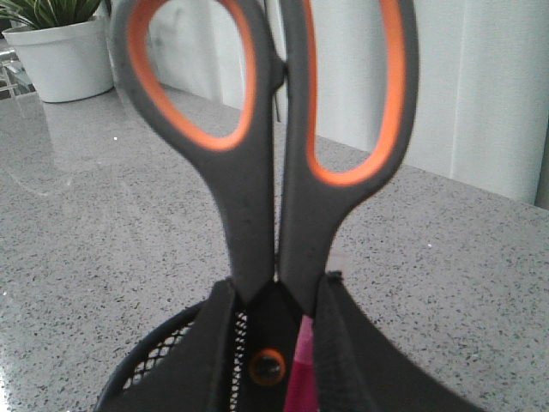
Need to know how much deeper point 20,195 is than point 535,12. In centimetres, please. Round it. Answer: 17 centimeters
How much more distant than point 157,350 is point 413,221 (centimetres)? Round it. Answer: 21 centimeters
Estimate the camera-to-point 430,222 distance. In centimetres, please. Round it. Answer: 35 centimeters
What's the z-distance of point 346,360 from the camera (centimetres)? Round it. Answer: 8 centimeters
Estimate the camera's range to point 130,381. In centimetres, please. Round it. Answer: 13 centimeters
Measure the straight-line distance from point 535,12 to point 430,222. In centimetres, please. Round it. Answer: 17 centimeters
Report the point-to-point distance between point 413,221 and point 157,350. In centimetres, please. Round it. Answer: 26 centimeters
